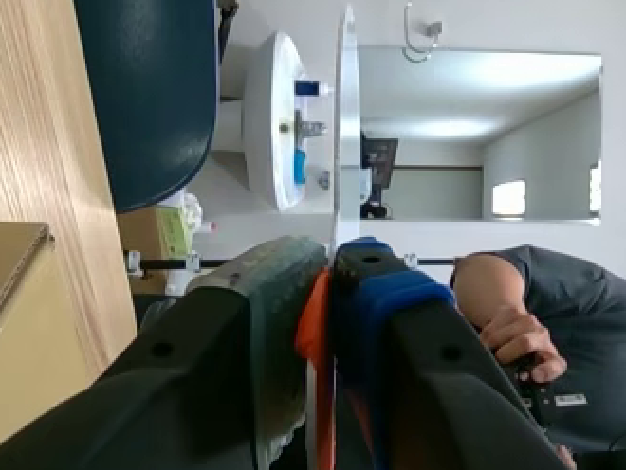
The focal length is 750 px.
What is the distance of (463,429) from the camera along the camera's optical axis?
0.072 metres

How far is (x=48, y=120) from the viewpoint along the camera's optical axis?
1.489 ft

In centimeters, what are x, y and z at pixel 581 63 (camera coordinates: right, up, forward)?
(94.4, 60.6, 253.4)

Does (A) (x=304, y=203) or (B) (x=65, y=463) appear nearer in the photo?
(B) (x=65, y=463)

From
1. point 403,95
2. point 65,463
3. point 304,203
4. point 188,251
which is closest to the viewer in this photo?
point 65,463

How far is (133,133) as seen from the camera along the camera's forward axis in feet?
1.889

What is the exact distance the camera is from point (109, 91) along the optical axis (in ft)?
1.805

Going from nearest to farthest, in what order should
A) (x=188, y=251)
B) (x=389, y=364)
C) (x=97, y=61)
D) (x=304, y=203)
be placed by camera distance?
(x=389, y=364)
(x=97, y=61)
(x=188, y=251)
(x=304, y=203)

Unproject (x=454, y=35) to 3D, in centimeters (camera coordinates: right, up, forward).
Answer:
(49.3, 69.6, 255.6)

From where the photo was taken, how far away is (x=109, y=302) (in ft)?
1.893

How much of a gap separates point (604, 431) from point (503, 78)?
6.178 feet

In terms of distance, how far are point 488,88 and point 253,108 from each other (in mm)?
956

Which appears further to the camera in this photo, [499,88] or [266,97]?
[499,88]

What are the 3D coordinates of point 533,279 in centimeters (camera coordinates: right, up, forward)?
(31.6, -6.4, 103.4)

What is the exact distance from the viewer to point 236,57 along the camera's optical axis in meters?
2.621

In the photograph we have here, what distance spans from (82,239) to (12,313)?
35.9 cm

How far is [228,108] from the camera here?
2456mm

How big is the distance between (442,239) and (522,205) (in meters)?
0.613

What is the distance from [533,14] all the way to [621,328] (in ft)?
5.791

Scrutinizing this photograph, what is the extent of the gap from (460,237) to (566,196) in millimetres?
489

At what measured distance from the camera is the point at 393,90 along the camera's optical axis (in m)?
2.804

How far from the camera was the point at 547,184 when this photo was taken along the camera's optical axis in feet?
9.508

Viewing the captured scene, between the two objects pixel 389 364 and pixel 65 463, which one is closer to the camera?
pixel 65 463
